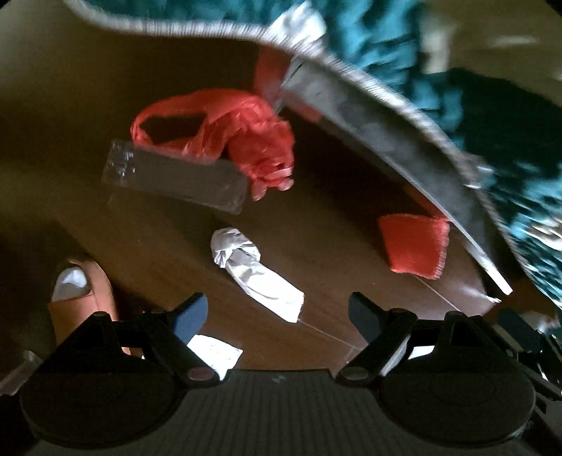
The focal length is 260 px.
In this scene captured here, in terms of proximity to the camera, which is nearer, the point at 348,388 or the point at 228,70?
the point at 348,388

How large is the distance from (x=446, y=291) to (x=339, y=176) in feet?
0.893

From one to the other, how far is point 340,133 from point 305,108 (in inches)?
1.54

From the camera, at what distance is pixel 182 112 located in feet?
0.777

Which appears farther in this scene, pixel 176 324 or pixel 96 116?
pixel 96 116

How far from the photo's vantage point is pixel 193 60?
0.284 m

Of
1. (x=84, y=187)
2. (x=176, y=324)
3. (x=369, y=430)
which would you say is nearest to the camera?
(x=369, y=430)

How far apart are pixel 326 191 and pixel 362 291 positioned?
5.85 inches

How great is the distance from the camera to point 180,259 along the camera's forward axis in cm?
31.3

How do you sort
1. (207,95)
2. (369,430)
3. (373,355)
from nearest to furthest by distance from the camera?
(369,430)
(373,355)
(207,95)

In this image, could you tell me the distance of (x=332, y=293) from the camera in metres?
0.342

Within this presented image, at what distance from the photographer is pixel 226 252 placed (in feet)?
0.950

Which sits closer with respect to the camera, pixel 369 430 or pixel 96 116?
pixel 369 430

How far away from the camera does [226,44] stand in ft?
0.931

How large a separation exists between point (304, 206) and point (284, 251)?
2.41 inches

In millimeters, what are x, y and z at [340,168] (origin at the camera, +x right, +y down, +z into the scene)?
(78, -82, 316)

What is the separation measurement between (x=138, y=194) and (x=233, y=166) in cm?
13.2

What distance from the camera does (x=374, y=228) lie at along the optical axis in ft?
1.100

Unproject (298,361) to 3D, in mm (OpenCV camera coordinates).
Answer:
(29, 187, 350)

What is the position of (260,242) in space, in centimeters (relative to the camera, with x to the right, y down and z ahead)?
(-2.2, 1.1, 32.0)

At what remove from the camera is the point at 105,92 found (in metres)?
0.273

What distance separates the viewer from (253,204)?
0.311 meters

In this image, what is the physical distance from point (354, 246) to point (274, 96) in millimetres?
212
